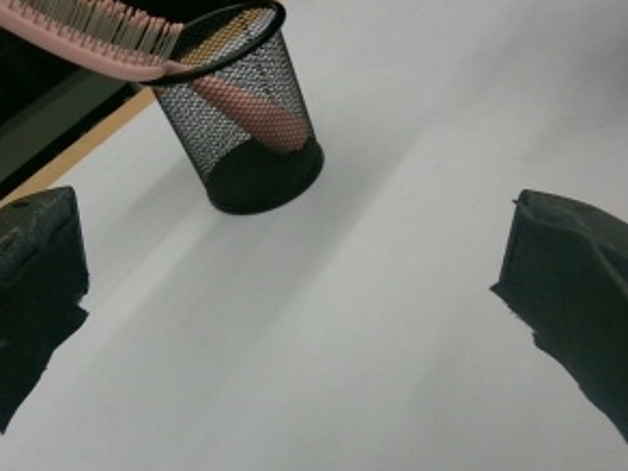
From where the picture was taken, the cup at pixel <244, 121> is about twenty-five centimetres away.
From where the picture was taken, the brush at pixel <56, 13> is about nineteen centimetres away.
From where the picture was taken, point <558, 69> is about thirty-one centimetres away.
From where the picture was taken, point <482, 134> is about twenty-nine centimetres away.
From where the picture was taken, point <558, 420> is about seventeen centimetres away.
